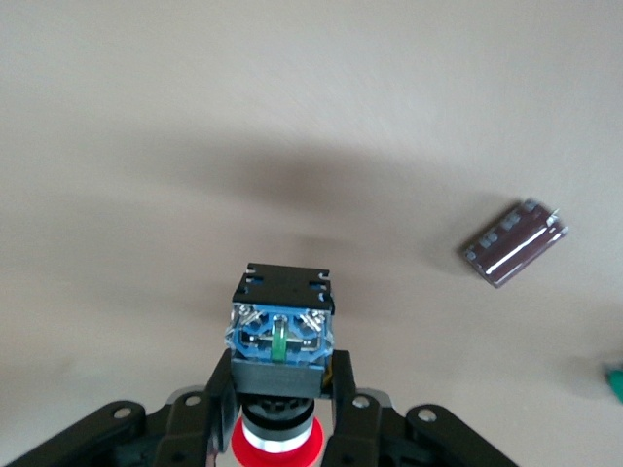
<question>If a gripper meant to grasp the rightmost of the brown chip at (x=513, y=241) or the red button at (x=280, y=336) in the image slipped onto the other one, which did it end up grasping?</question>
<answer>The red button</answer>
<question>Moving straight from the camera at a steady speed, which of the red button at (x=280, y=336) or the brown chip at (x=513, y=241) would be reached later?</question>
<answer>The brown chip</answer>
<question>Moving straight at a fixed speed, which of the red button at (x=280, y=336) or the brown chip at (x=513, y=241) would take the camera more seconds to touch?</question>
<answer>The brown chip</answer>
